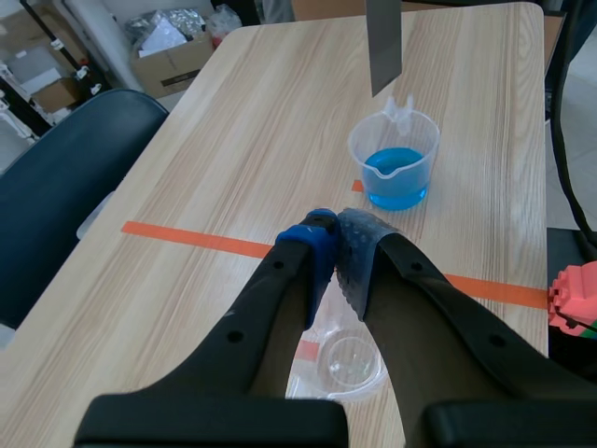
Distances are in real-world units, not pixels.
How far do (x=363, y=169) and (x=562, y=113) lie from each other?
1.418 metres

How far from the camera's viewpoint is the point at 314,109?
58.2 centimetres

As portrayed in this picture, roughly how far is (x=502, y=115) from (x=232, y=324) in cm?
52.2

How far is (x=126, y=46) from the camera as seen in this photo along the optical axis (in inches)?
83.94

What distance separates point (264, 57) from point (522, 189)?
20.80 inches

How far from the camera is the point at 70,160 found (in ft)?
1.996

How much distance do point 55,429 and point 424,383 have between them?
0.454m

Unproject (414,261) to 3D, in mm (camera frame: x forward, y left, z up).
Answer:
(91, -28, -8)

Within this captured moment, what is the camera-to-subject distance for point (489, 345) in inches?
2.52

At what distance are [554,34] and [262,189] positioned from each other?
0.628 meters

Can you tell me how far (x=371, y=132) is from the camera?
1.375 ft

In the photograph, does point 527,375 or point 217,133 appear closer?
point 527,375

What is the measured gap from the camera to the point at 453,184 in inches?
17.18

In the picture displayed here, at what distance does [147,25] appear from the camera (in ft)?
6.846

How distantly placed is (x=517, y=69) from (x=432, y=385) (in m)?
0.590

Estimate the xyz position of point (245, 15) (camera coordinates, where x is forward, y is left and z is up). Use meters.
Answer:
(2.156, 0.332, 1.276)

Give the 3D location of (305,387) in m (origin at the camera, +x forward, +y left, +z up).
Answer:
(0.345, -0.003, -0.148)

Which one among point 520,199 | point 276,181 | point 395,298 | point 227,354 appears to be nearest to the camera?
point 227,354

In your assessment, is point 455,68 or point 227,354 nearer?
point 227,354

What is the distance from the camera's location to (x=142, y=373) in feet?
1.296

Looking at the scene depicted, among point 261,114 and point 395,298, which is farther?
point 261,114

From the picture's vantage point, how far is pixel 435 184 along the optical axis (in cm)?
44.3

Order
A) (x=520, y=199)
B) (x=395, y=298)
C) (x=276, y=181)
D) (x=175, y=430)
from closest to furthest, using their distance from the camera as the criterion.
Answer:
(x=175, y=430)
(x=395, y=298)
(x=520, y=199)
(x=276, y=181)
